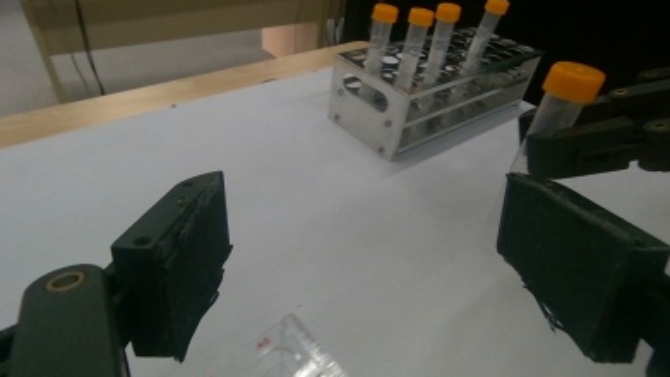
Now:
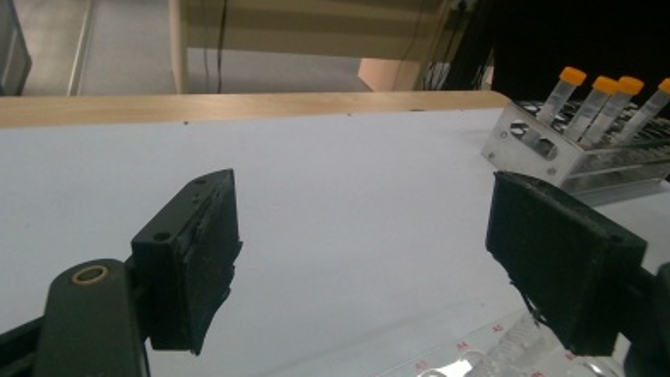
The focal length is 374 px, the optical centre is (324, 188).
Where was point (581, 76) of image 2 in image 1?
[394, 12]
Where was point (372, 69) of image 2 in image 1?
[275, 38]
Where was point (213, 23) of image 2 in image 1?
[69, 22]
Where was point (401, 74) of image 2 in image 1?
[300, 38]
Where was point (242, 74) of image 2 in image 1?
[135, 72]
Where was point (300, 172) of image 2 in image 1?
[94, 193]
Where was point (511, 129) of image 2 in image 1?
[346, 84]
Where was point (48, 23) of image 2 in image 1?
out of view
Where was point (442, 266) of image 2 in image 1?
[259, 268]
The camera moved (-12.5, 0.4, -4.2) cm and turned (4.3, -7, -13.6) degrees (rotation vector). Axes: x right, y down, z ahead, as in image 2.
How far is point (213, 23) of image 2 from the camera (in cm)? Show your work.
In image 1: (69, 22)
Lens distortion: small
Without the rotation = (69, 22) rotated by (-4.3, 7, 13.6) degrees = (175, 19)
Shift in x = 175 - 213 = -38 px
Pixels from centre = 175 - 324 = -149 px
Depth = (focal length * move right - pixels from centre * move ahead) / shift = (374 * (-12.5) - (-149) * (-4.2)) / (-38) = (-4675 - 625.8) / (-38) = -5300.8 / (-38) = 139.5 cm
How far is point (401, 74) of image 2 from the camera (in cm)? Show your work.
In image 1: (300, 38)
Lens distortion: small
Without the rotation = (300, 38) rotated by (-4.3, 7, 13.6) degrees = (377, 73)
Shift in x = 377 - 401 = -24 px
Pixels from centre = 377 - 324 = 53 px
Depth = (focal length * move right - pixels from centre * move ahead) / shift = (374 * (-12.5) - 53 * (-4.2)) / (-24) = (-4675 - (-222.6)) / (-24) = -4452.4 / (-24) = 185.5 cm
